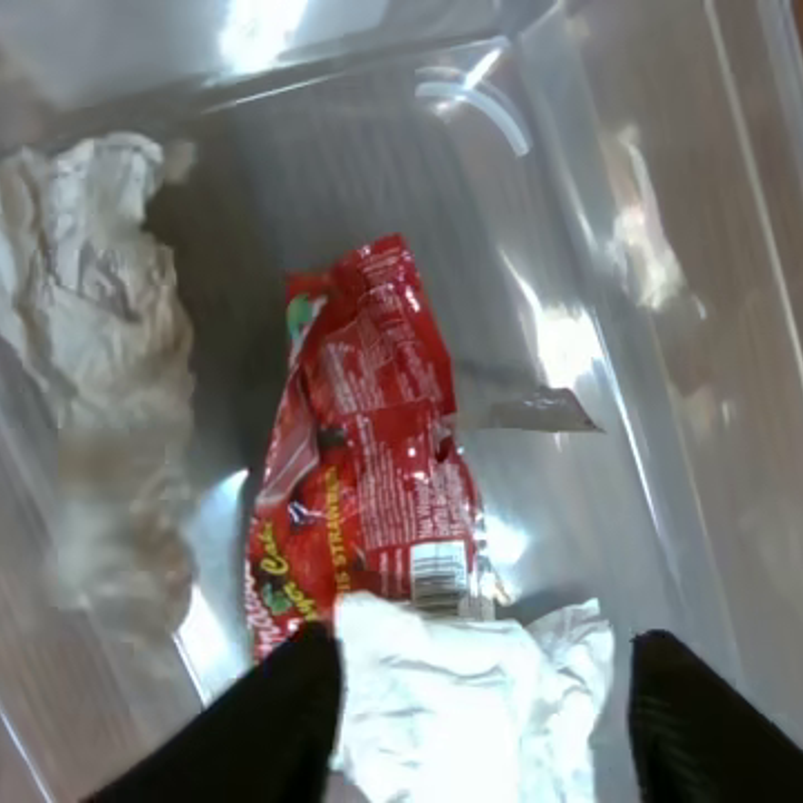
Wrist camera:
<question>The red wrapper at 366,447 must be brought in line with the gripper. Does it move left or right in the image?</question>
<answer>right</answer>
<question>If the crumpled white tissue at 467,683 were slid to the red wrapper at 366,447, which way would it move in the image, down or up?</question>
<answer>up</answer>
